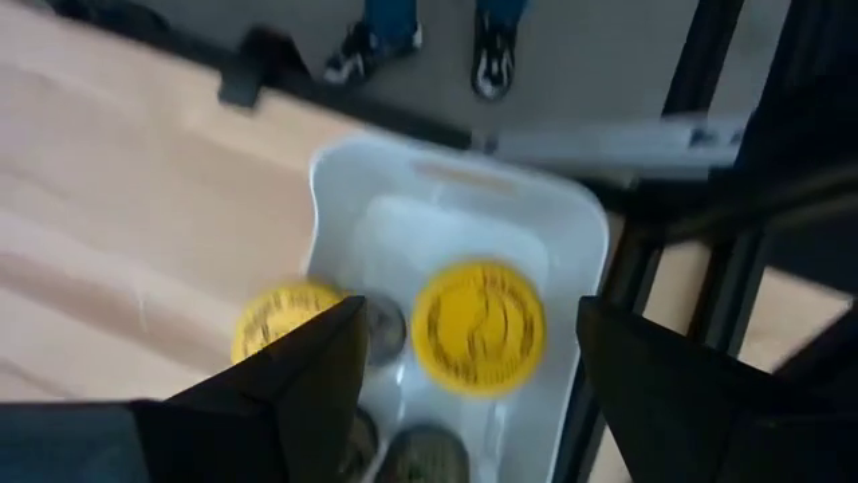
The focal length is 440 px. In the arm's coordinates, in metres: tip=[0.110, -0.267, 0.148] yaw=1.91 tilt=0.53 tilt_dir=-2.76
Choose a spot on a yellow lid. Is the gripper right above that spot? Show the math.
Yellow lid: pixel (477, 319)
Going straight down, the gripper lands at: (464, 322)
Offset right in the picture ~ 0.004 m
Offset up in the picture ~ 0.001 m
Picture right, in the arm's axes = (cos(yaw), sin(yaw)) = (cos(1.91), sin(1.91)) = (-0.333, 0.943)
Picture up, in the arm's axes = (-sin(yaw), cos(yaw)) = (-0.943, -0.333)
Move = offset right * picture right + offset up * picture up = 0.004 * (-0.333, 0.943) + 0.001 * (-0.943, -0.333) = (-0.002, 0.003) m
Goal = tip + move = (0.110, -0.267) + (-0.002, 0.003) = (0.108, -0.264) m
Length of the move = sqrt((-0.002)**2 + 0.003**2) = 0.004 m
Lined up (within 0.02 m)? 0.004 < 0.02, so yes
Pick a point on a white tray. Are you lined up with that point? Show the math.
White tray: pixel (424, 207)
Going straight down, the gripper lands at: (464, 322)
Offset right in the picture ~ -0.019 m
Offset up in the picture ~ 0.071 m
Picture right, in the arm's axes = (cos(yaw), sin(yaw)) = (cos(1.91), sin(1.91)) = (-0.333, 0.943)
Picture up, in the arm's axes = (-sin(yaw), cos(yaw)) = (-0.943, -0.333)
Move = offset right * picture right + offset up * picture up = -0.019 * (-0.333, 0.943) + 0.071 * (-0.943, -0.333) = (-0.061, -0.042) m
Goal = tip + move = (0.110, -0.267) + (-0.061, -0.042) = (0.049, -0.309) m
Length of the move = sqrt((-0.061)**2 + (-0.042)**2) = 0.074 m
Lined up (within 0.02 m)? 0.074 >= 0.02, so no
